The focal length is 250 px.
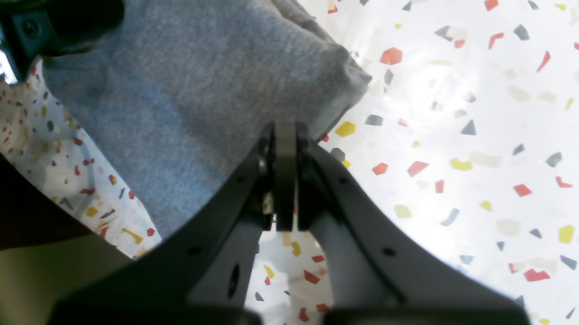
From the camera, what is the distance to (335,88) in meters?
0.159

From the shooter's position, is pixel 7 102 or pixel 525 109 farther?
pixel 7 102

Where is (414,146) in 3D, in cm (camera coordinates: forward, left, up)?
(17.1, -8.6, 1.1)

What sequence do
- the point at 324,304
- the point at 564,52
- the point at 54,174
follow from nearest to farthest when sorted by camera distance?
the point at 564,52, the point at 324,304, the point at 54,174

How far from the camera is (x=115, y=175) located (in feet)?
0.912

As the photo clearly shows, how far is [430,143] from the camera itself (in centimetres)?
16.7

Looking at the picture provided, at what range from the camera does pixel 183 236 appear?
0.062 m

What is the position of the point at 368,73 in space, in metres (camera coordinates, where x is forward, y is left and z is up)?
(0.171, -0.054, 0.062)

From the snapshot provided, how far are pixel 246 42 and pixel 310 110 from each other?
0.240ft

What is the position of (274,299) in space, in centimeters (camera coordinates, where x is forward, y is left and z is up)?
(22.1, 1.3, -12.2)

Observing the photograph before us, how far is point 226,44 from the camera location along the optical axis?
7.49 inches

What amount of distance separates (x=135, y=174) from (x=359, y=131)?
0.207 metres

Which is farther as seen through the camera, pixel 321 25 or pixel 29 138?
pixel 29 138

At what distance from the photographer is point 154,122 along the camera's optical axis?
0.223m

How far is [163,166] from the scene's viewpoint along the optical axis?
22.6cm

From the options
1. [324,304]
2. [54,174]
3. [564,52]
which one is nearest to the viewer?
[564,52]

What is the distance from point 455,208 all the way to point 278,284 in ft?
0.500

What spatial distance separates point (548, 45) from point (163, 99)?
27.2 cm

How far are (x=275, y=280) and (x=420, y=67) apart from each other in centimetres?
20.3

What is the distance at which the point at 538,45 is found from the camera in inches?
5.67

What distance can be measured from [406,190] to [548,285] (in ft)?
0.330

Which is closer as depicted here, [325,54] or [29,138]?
[325,54]

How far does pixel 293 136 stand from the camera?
0.337 ft
